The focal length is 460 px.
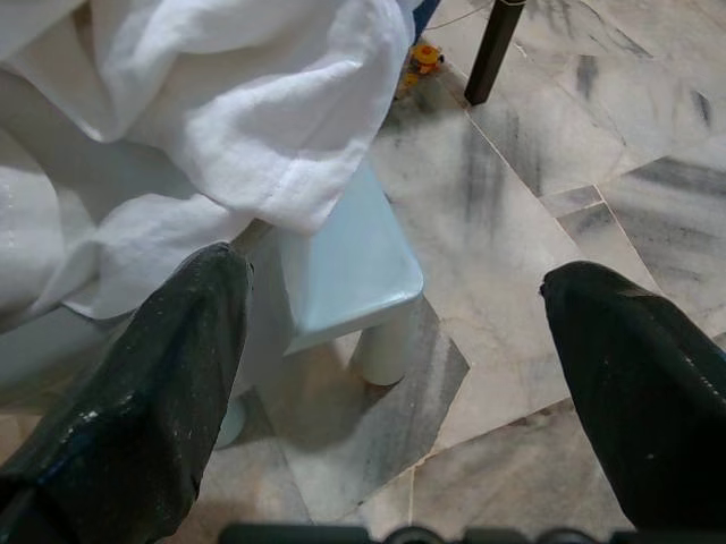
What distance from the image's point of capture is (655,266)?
2.804 ft

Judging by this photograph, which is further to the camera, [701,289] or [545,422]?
[701,289]

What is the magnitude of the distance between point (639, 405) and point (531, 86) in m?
1.11

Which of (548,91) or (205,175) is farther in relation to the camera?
(548,91)

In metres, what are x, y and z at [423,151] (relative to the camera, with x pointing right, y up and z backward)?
(0.121, 0.233, -0.920)

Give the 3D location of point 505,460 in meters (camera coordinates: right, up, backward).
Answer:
(0.209, -0.283, -0.677)

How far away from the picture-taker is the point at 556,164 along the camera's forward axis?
0.94 metres

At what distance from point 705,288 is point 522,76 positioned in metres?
0.58

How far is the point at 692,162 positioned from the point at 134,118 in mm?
1161

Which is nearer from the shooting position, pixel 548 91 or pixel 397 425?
pixel 397 425

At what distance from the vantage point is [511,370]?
29.10 inches

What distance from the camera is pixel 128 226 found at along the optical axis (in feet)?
0.41

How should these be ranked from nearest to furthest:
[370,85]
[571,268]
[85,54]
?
[571,268], [85,54], [370,85]

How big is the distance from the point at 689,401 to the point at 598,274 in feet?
0.10

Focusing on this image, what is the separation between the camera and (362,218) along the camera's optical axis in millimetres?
496

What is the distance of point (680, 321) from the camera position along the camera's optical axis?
0.07 metres

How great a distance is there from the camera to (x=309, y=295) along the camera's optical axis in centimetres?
44.4

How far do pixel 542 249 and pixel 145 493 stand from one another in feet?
2.84

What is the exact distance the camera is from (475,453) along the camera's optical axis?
677 mm

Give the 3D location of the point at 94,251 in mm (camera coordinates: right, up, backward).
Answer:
(-72, 5, -124)

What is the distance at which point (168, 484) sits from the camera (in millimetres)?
66

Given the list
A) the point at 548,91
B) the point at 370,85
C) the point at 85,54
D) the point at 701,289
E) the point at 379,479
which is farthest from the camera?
the point at 548,91

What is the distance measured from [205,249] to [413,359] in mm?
658
